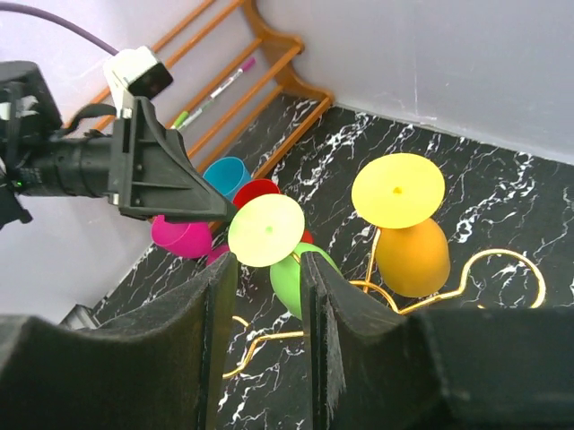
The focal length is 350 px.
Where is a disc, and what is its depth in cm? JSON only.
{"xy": [397, 192], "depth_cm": 29.7}
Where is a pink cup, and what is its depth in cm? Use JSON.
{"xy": [186, 239], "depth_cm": 56.9}
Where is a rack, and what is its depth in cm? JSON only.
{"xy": [280, 48], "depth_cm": 78.4}
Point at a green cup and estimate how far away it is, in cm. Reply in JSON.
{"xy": [283, 272], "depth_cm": 36.3}
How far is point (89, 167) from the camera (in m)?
0.314
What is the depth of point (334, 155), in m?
0.745
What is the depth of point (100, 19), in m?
0.601
